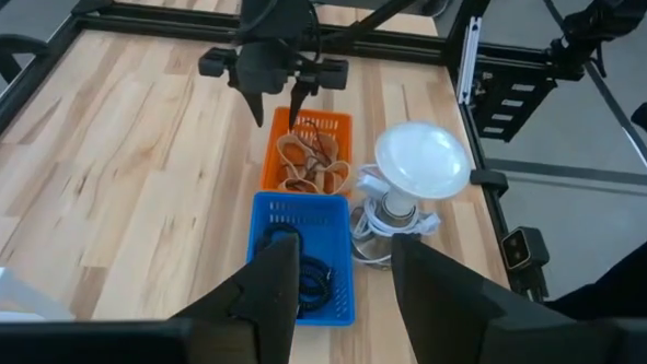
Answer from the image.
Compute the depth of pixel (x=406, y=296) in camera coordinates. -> 9.2 centimeters.
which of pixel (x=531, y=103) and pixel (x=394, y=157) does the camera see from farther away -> Pixel (x=531, y=103).
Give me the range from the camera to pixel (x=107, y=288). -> 39.9 centimeters.
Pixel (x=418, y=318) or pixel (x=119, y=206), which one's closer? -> Pixel (x=418, y=318).
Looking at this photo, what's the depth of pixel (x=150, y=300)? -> 39.7 centimeters.
